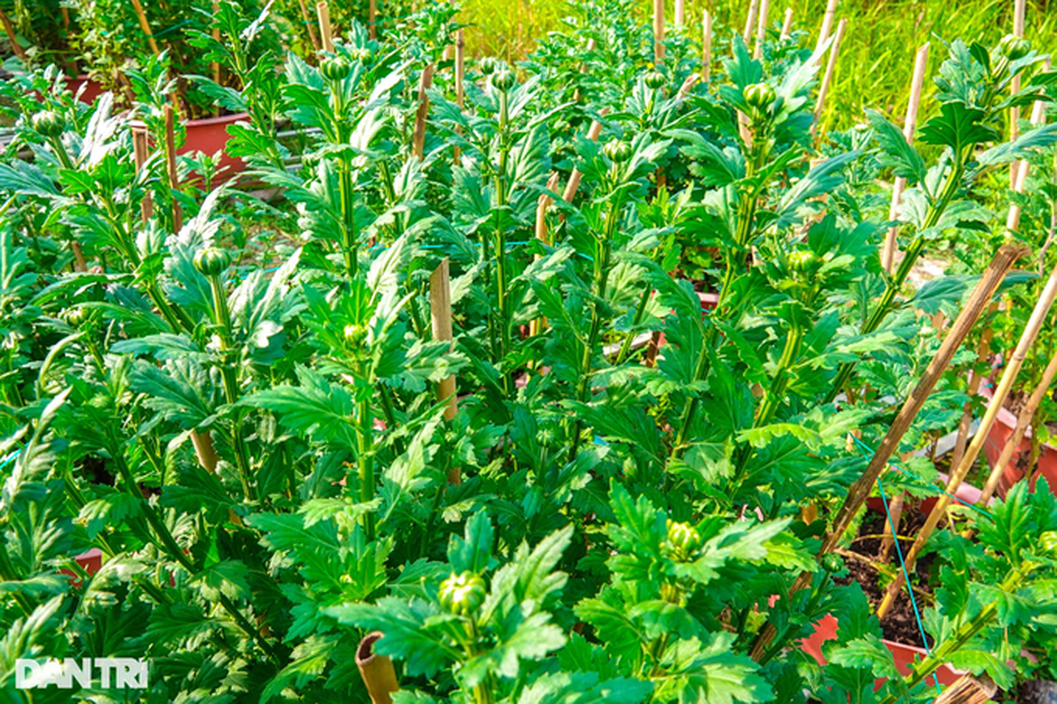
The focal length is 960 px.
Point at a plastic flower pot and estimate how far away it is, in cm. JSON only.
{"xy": [893, 647], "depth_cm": 104.7}
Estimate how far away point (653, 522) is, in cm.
63.4
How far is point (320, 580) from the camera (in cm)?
68.3
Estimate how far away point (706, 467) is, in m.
0.75
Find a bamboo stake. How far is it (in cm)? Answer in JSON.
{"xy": [908, 412], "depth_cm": 76.4}
